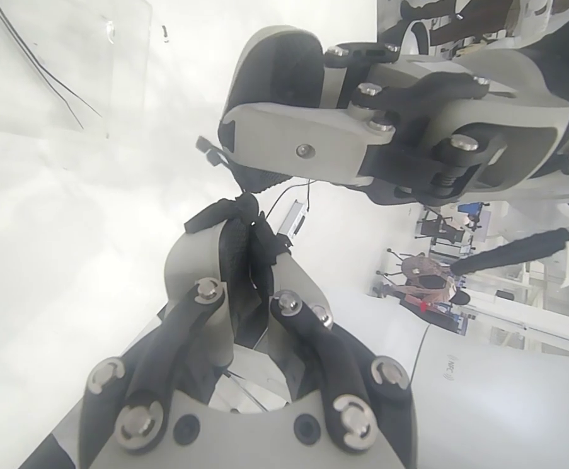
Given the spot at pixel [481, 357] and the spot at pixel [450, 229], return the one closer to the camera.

The spot at pixel [481, 357] is nearer.

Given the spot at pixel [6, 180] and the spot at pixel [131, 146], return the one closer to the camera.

The spot at pixel [6, 180] is nearer.

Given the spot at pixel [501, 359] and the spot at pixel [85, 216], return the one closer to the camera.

The spot at pixel [85, 216] is nearer.

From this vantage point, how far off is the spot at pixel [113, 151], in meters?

Looks like 0.208 m.

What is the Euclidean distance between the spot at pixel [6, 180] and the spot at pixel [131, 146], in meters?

0.088 m or so.

